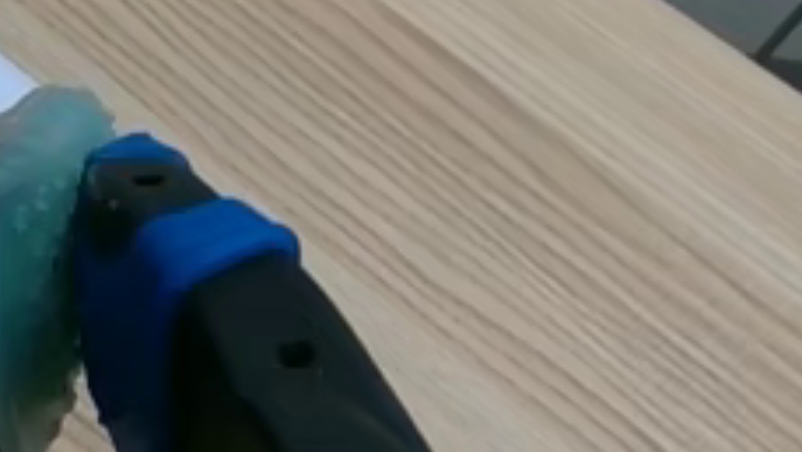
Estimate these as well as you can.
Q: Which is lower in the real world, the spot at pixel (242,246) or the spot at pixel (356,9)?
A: The spot at pixel (356,9).
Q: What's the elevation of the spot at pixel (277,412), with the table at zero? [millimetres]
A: 154 millimeters.
